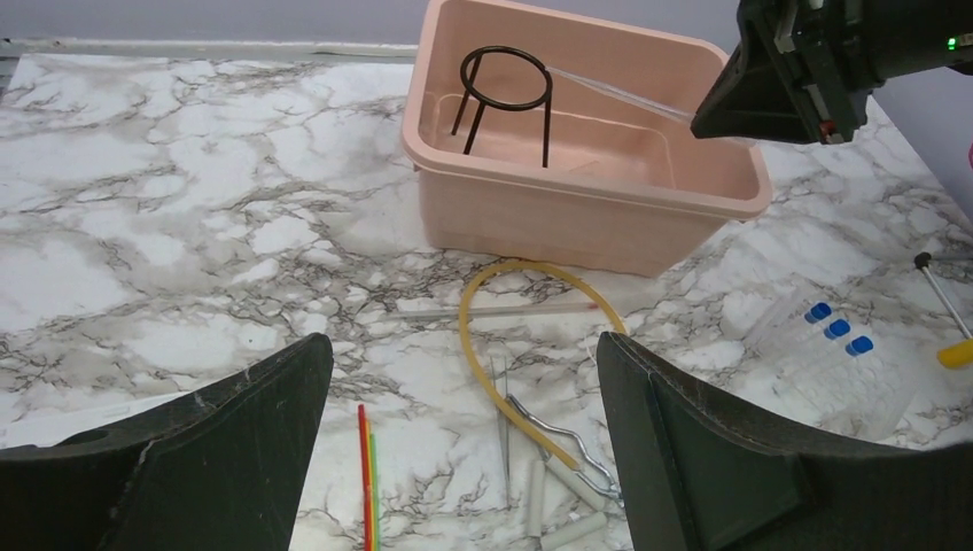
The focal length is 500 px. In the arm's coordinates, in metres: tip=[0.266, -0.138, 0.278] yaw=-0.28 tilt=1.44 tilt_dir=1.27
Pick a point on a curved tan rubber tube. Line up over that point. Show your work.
Curved tan rubber tube: pixel (515, 264)
Going straight down, the gripper lands at: (421, 494)
Gap right in the image ≈ 0.076 m
Gap up in the image ≈ 0.208 m
Image right, in the arm's axes = (cos(yaw), sin(yaw)) = (cos(-0.28), sin(-0.28)) = (0.961, -0.276)
Image up, in the arm's axes = (-sin(yaw), cos(yaw)) = (0.276, 0.961)
Move = gap right × image right + gap up × image up = 0.076 × (0.961, -0.276) + 0.208 × (0.276, 0.961) = (0.130, 0.179) m
Target = tip + move = (0.266, -0.138) + (0.130, 0.179) = (0.396, 0.041) m
Length of the move = √(0.130² + 0.179²) = 0.221 m
Lined up before moving (within 0.02 m)? 0.221 ≥ 0.02, so no
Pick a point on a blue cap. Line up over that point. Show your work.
Blue cap: pixel (839, 327)
Going straight down, the gripper lands at: (421, 494)
Gap right in the image ≈ 0.331 m
Gap up in the image ≈ 0.120 m
Image right, in the arm's axes = (cos(yaw), sin(yaw)) = (cos(-0.28), sin(-0.28)) = (0.961, -0.276)
Image up, in the arm's axes = (-sin(yaw), cos(yaw)) = (0.276, 0.961)
Move = gap right × image right + gap up × image up = 0.331 × (0.961, -0.276) + 0.120 × (0.276, 0.961) = (0.351, 0.024) m
Target = tip + move = (0.266, -0.138) + (0.351, 0.024) = (0.617, -0.114) m
Length of the move = √(0.351² + 0.024²) = 0.352 m
Lined up before moving (within 0.02 m)? 0.352 ≥ 0.02, so no
